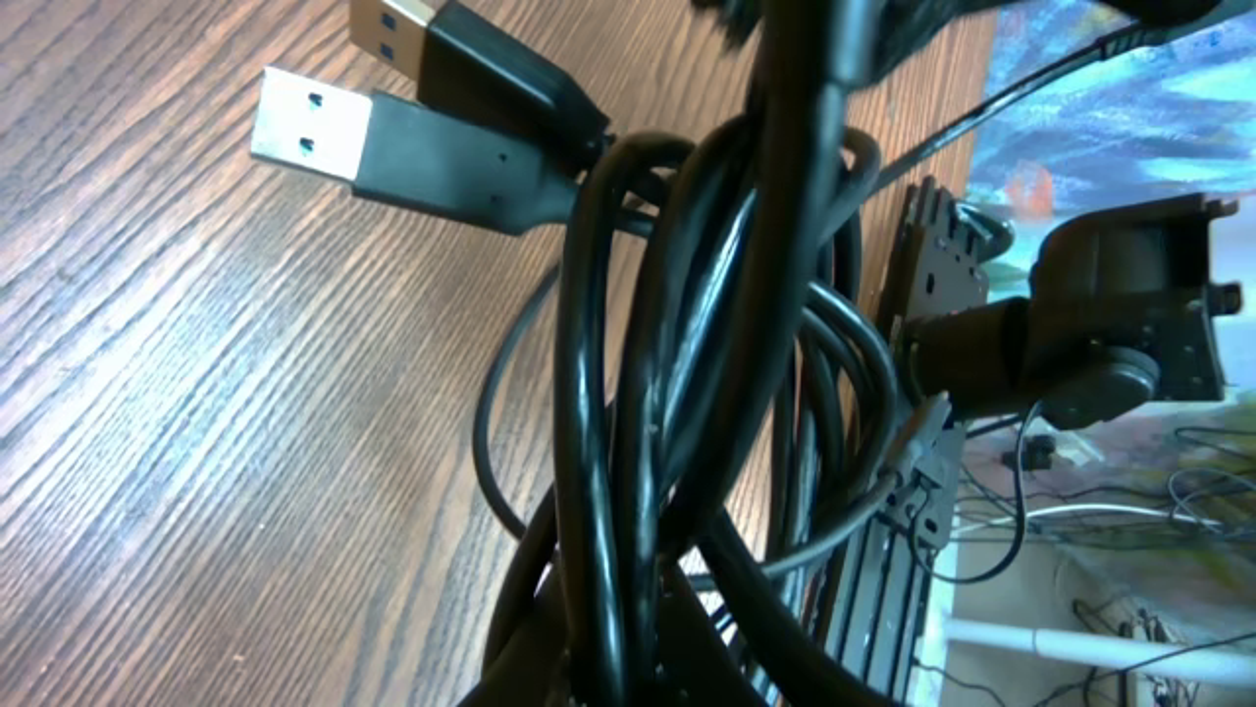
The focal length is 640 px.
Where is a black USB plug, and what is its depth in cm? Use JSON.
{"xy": [424, 163], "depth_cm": 9.7}
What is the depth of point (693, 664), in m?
0.062
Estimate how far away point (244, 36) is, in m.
0.256
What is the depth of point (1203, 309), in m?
0.240
